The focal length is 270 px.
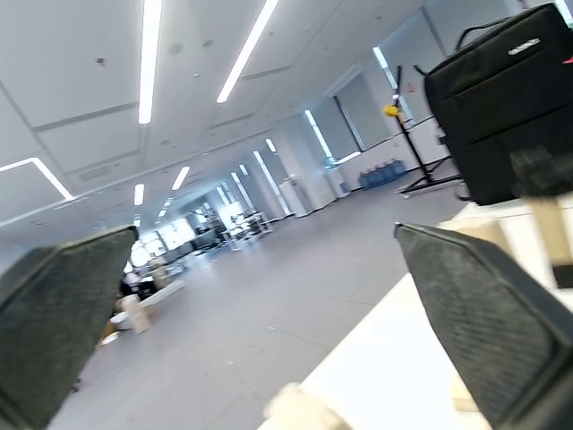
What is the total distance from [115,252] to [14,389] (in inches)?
1.60

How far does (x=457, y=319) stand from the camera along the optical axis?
0.220ft

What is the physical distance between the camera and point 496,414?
56 mm

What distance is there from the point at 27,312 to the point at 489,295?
9.4 centimetres

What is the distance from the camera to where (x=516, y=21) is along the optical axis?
64.9 cm

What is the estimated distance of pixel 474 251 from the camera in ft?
0.201

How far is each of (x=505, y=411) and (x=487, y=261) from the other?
0.099 feet

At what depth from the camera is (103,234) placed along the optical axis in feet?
0.262

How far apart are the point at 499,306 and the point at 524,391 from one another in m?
0.015

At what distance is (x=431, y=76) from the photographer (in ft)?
2.617

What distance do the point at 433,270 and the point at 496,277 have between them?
0.020 m

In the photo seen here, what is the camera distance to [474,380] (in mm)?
63

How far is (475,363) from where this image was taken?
62mm

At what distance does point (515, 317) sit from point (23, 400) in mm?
96

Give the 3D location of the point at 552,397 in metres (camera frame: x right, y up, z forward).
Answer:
(0.046, -0.029, 0.045)

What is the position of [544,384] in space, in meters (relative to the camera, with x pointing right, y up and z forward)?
(0.045, -0.027, 0.046)

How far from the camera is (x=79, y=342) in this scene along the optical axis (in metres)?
0.068

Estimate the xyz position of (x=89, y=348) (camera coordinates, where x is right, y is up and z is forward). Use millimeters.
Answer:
(-51, -32, 71)
